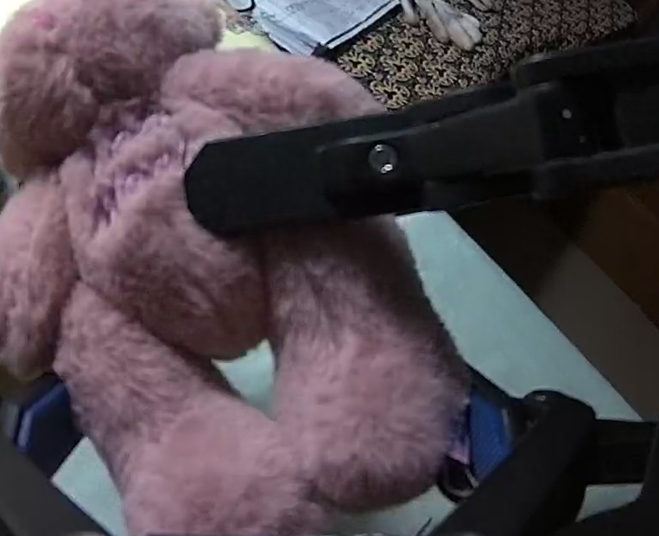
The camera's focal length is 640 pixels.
Query: Would you say the point at column 531, row 438 or the point at column 60, row 23 is farther from the camera? Reply in plain English.
Result: The point at column 60, row 23, by depth.
Query: Assess if the point at column 329, row 243 is at a larger distance from the camera than the point at column 428, row 46.
Result: no
Query: Would the point at column 394, row 299 be more than 0.2 m from the camera in this shot?
Result: no
Query: Could you check if the point at column 223, row 218 is closer to the camera than 0.052 m?
Result: no
Query: Estimate the distance between the camera and the point at column 133, row 197. Use m. Reply in plain English.
Result: That's 0.110 m.
Query: distance the point at column 428, row 46 and the point at column 60, row 23
Use m. Reply in plain English.
Result: About 0.628 m, straight-line.
